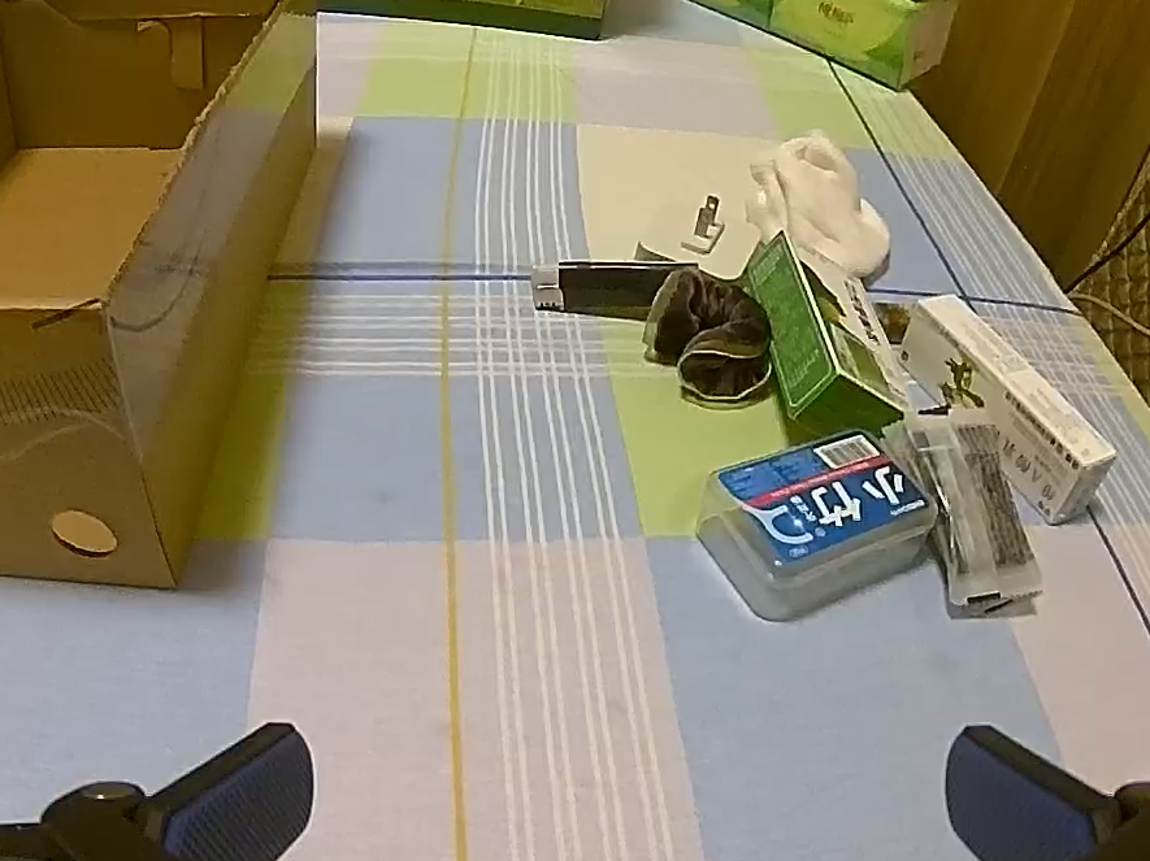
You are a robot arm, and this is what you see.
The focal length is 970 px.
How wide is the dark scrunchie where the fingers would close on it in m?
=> In reality, the dark scrunchie is 0.059 metres wide.
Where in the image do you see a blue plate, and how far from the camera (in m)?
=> I can't find the blue plate in this picture.
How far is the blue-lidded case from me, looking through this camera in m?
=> Measured from the camera, the blue-lidded case is 0.360 metres away.
